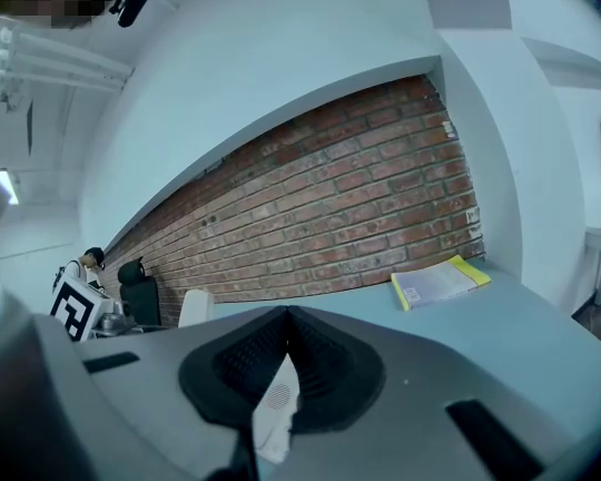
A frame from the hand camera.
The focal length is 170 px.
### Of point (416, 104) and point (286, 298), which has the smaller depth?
point (416, 104)

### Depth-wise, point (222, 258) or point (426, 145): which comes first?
point (426, 145)

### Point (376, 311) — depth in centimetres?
44.6 centimeters

